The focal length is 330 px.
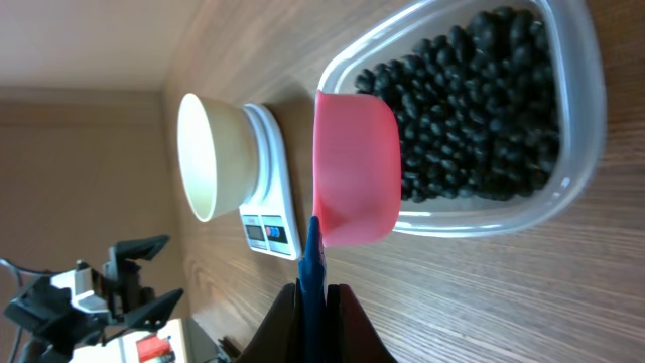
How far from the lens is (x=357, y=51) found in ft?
0.68

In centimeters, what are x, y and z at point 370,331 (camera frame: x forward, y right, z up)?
(6.7, 1.1, -3.1)

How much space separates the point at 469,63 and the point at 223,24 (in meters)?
0.51

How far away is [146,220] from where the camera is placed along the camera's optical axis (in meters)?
1.09

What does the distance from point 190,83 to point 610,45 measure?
0.78 meters

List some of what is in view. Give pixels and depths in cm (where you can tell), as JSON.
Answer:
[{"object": "clear tub", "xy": [574, 131]}, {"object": "pink scoop", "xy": [353, 166], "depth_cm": 12.7}]

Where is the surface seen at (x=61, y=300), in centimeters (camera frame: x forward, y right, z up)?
(46.6, -37.1, -17.3)

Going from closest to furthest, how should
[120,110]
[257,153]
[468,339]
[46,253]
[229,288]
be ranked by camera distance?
[468,339], [257,153], [229,288], [46,253], [120,110]

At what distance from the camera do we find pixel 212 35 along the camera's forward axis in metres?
0.61

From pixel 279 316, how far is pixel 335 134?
77 mm

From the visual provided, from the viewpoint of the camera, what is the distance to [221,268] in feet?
2.48

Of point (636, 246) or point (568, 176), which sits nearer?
point (568, 176)

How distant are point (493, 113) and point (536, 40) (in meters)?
0.04

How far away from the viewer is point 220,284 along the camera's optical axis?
2.564ft

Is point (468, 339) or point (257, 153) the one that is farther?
point (257, 153)

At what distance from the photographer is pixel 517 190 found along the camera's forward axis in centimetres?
15.7

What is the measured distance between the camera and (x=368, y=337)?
6.4 centimetres

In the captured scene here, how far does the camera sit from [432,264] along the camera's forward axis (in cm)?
26.5
